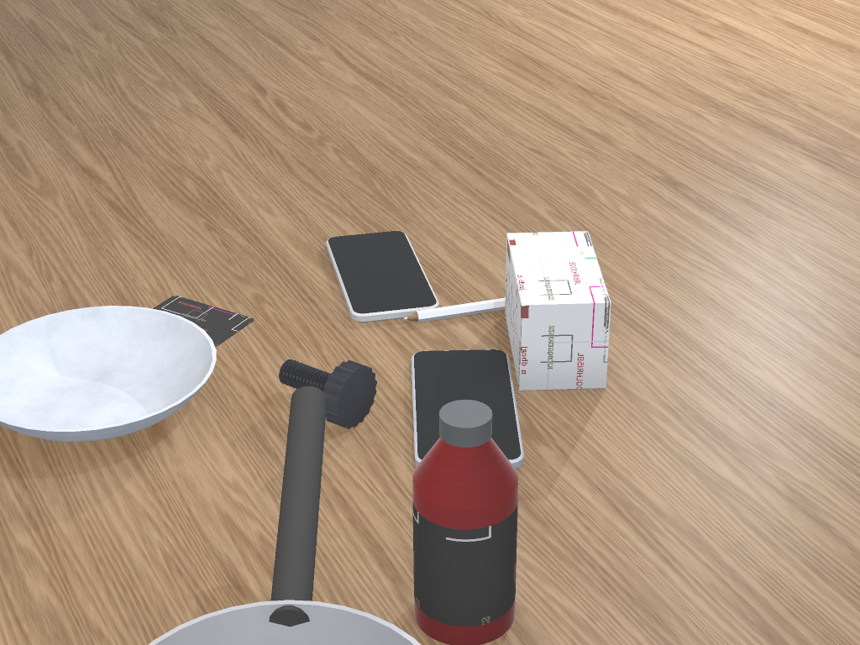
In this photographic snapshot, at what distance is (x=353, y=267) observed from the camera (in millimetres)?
1298

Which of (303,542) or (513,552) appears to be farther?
(513,552)

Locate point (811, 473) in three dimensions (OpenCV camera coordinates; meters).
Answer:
(0.266, 0.105, 1.032)

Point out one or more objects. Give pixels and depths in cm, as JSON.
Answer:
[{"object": "bottle", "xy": [464, 531], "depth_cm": 83.7}, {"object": "bowl", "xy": [100, 371], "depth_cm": 115.2}]

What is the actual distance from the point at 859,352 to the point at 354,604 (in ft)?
1.621

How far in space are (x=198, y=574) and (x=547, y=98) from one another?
2.957 ft

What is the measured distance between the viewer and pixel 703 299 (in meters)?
1.259

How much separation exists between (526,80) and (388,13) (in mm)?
314

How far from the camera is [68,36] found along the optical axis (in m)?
1.900

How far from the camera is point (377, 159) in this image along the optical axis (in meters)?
1.535

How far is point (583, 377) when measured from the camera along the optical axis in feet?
3.696

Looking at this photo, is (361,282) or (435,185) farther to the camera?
(435,185)

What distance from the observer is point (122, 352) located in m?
1.166

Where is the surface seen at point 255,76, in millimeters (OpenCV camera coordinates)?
(-207, -293, 1763)

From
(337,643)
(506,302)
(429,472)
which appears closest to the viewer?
(337,643)

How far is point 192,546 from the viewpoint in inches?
37.95

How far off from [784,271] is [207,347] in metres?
0.517

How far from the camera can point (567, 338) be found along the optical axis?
1.110 meters
